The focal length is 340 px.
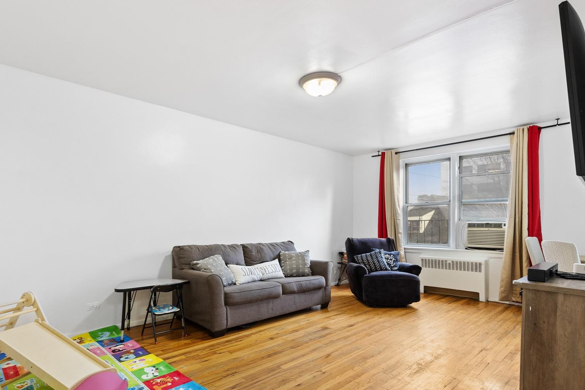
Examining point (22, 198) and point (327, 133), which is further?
point (327, 133)

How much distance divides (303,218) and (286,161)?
3.43 ft

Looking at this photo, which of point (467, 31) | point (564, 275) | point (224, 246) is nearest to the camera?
point (564, 275)

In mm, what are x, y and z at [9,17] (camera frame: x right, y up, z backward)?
(-1969, 1229, -2274)

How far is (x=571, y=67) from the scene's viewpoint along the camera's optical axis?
1768 mm

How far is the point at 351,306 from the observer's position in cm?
479

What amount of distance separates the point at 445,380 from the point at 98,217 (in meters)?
3.54

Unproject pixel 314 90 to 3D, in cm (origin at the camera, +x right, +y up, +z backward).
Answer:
(19, 99, -338)

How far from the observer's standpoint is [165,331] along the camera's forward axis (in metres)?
3.43

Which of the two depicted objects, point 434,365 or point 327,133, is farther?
point 327,133

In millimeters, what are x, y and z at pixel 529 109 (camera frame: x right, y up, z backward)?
(2857, 1015, -4506)

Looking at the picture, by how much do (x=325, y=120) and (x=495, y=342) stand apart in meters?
3.21

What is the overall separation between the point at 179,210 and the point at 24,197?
1.63 metres

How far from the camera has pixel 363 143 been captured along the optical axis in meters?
6.12

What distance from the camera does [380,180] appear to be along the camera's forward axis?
6.60 metres

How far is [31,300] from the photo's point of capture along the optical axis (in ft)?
8.27

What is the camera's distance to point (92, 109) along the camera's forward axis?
3.48m

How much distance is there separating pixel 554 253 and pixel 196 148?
161 inches

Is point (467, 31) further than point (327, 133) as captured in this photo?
No

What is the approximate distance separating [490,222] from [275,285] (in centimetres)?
380

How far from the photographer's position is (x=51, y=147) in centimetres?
316

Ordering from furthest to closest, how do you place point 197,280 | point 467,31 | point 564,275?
point 197,280
point 467,31
point 564,275

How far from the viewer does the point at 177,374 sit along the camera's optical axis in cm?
242
